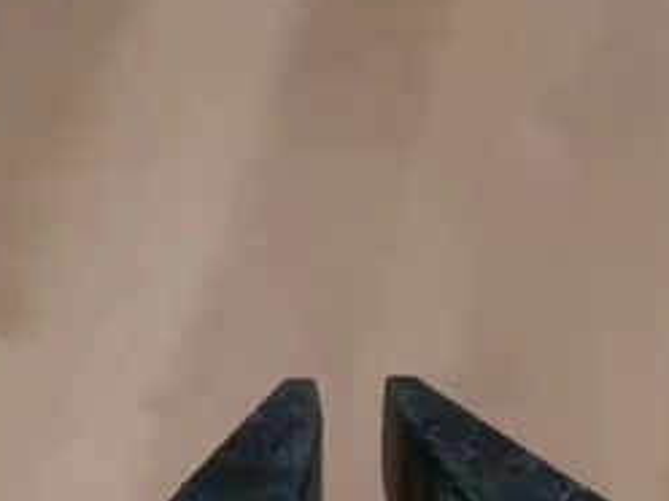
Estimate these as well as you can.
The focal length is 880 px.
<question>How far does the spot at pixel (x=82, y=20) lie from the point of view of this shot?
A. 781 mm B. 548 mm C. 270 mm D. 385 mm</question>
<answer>C</answer>
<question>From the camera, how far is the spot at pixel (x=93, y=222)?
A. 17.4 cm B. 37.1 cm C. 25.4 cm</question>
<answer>C</answer>
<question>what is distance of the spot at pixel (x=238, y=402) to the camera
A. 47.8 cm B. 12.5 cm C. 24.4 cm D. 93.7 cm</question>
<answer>C</answer>
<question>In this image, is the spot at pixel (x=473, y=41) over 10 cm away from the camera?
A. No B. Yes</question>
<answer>B</answer>
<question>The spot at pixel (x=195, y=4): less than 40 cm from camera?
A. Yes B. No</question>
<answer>A</answer>
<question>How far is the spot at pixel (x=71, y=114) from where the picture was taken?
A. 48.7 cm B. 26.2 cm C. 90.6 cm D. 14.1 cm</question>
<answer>B</answer>
